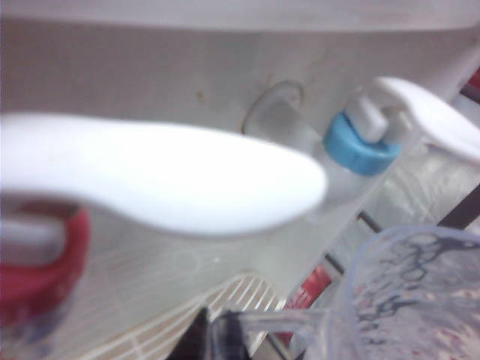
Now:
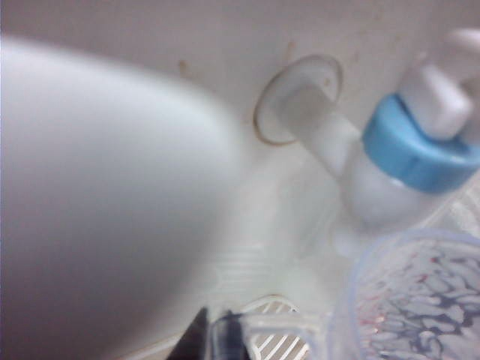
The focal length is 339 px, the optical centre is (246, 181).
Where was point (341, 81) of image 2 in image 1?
[302, 97]
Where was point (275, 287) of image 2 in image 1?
[248, 263]
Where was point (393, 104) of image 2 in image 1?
[342, 120]
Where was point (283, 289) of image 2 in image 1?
[255, 264]
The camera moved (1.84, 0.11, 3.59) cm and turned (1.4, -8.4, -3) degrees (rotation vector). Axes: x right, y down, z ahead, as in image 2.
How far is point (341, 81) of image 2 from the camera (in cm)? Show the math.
Match in image 1: (302, 97)
Lens distortion: small
With the camera's turn undone = (302, 97) rotated by (-1.4, 8.4, 3) degrees = (359, 107)
Disparity in y = 107 − 81 = 26 px
Pixels from centre = 107 − 181 = -74 px
Depth = (focal length × move down − pixels from centre × move ahead) / disparity = (339 × 0.11 − (-74) × 3.59) / 26 = (37.29 − (-265.66)) / 26 = 302.95 / 26 = 11.7 cm
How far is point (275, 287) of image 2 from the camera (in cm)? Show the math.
Match in image 1: (248, 263)
Lens distortion: small
With the camera's turn undone = (248, 263) rotated by (-1.4, 8.4, 3) degrees = (294, 274)
Disparity in x = 294 − 275 = 19 px
Pixels from centre = 294 − 246 = 48 px
Depth = (focal length × move right − pixels from centre × move ahead) / disparity = (339 × 1.84 − 48 × 3.59) / 19 = (623.76 − 172.32) / 19 = 451.44 / 19 = 23.8 cm
